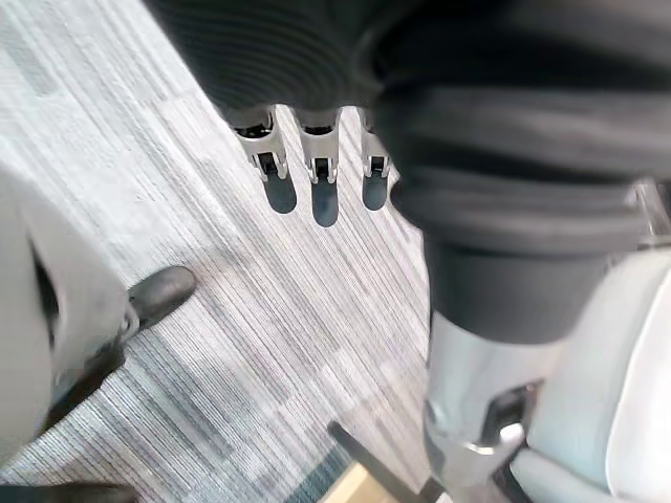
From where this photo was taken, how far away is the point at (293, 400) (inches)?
about 24.1 inches
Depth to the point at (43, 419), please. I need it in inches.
about 6.1 inches
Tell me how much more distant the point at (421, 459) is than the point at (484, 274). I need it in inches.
about 26.8 inches
